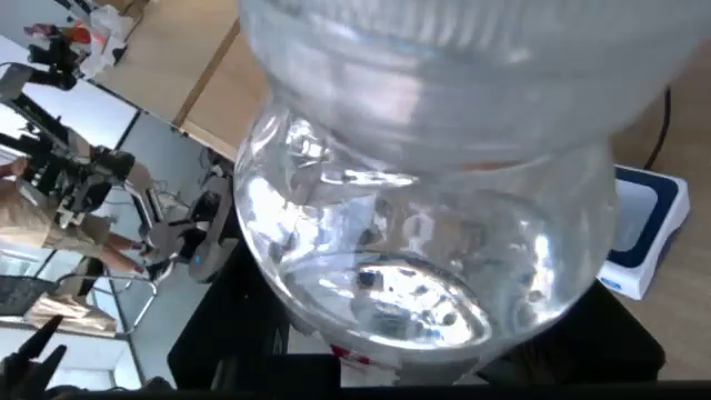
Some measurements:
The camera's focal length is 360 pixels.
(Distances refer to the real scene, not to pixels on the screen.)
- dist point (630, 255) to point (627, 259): 0.2 inches
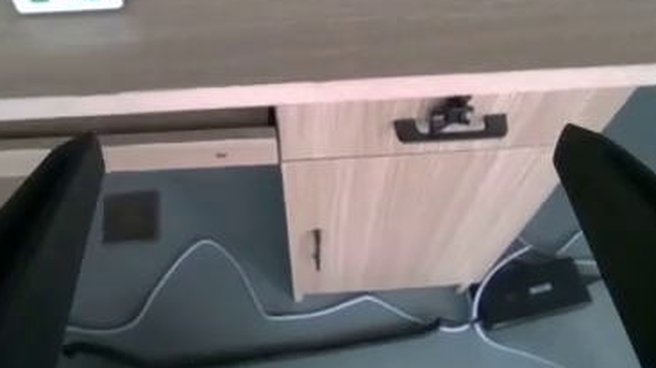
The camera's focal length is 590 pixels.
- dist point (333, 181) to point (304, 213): 3.7 inches
